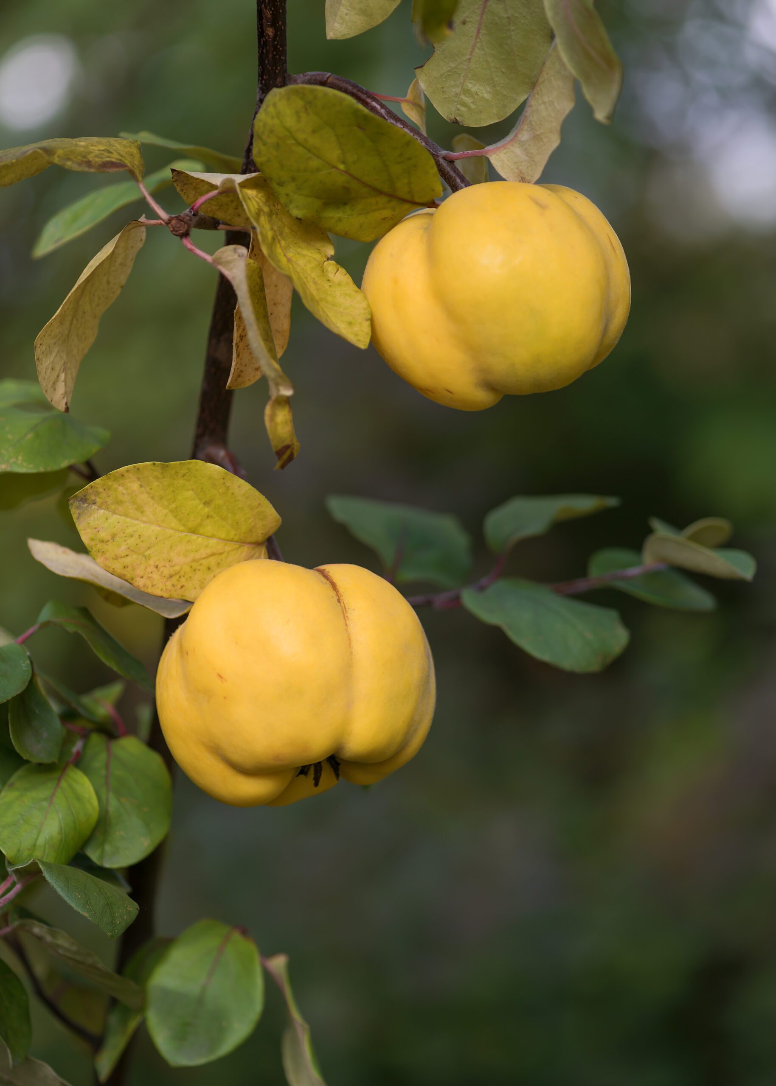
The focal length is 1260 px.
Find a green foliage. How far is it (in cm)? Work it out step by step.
Location: (340, 162)
Edges: (258, 116), (425, 205)
Size in pixels = sqrt((425 - 258)^2 + (205 - 116)^2) = 189 px
Physical size: about 5.7 cm
Depth = focal length * physical size / size in pixels = 1260 * 5.7 / 189 = 38.0 cm
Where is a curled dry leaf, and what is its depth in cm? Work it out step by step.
Location: (82, 315)
Edges: (43, 391), (133, 222)
Size in pixels = sqrt((133 - 43)^2 + (391 - 222)^2) = 191 px
Physical size: about 6.3 cm
Depth = focal length * physical size / size in pixels = 1260 * 6.3 / 191 = 41.6 cm
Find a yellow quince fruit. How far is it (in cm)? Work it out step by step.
Location: (293, 683)
Edges: (159, 716), (428, 650)
Size in pixels = sqrt((428 - 159)^2 + (716 - 650)^2) = 277 px
Physical size: about 8.5 cm
Depth = focal length * physical size / size in pixels = 1260 * 8.5 / 277 = 38.7 cm
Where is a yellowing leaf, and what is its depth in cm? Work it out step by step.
Location: (172, 524)
Edges: (76, 524), (278, 526)
Size in pixels = sqrt((278 - 76)^2 + (526 - 524)^2) = 202 px
Physical size: about 6.4 cm
Depth = focal length * physical size / size in pixels = 1260 * 6.4 / 202 = 39.9 cm
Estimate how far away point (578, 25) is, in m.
0.369
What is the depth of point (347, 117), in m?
0.366
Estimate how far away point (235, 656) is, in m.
0.375
